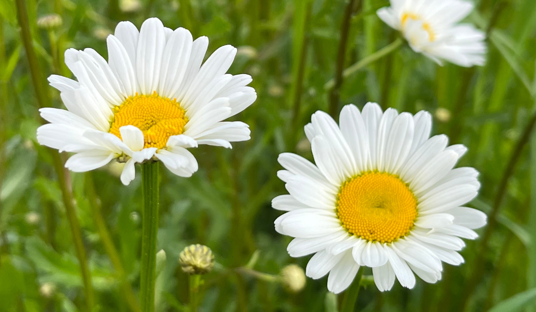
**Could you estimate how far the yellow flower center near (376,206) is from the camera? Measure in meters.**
0.174 meters

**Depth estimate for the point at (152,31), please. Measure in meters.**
0.167 meters

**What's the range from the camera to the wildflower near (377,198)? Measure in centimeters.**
17.7 centimeters

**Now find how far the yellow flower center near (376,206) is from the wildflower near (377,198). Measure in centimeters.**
0.3 centimeters

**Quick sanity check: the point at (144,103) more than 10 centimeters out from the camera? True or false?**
true

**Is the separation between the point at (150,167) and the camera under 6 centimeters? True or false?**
false

